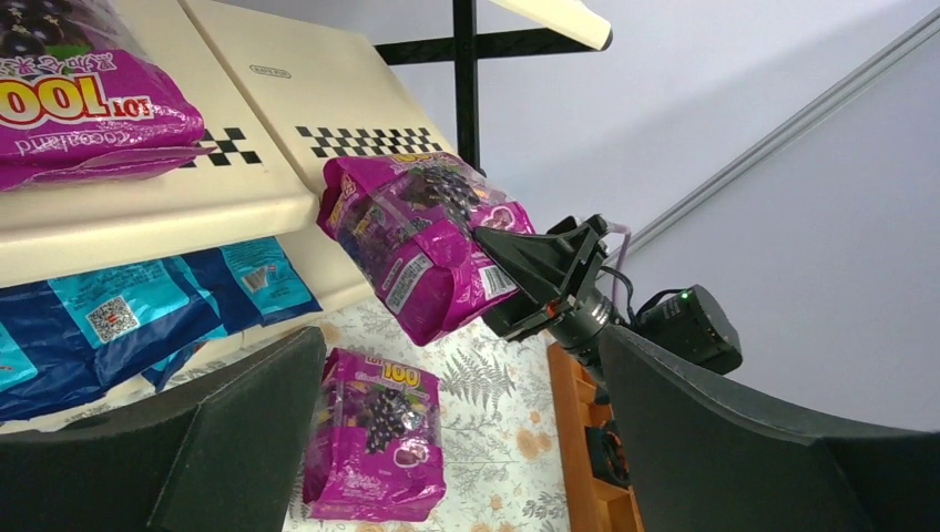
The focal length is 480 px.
[request] How far does the blue bag near 92,324 lie from the point of view of this shot? Use a full sentence.
[reply] The blue bag near 92,324 sits 365 millimetres from the camera.
[request] How far does the magenta candy bag near 99,119 lie from the point of view of this shot? Use a full sentence.
[reply] The magenta candy bag near 99,119 sits 222 millimetres from the camera.
[request] How far should you strafe to line up with the magenta candy bag near 99,119? Use a full sentence.
[reply] Centering the tool tip on the magenta candy bag near 99,119 calls for a sideways translation of 174 millimetres to the left.
[request] Tell me the sideways distance I'd have to cover to line up with the blue bag near 92,324. Use a full sentence.
[reply] The lateral move that lines the hand up with the blue bag near 92,324 is 292 millimetres to the left.
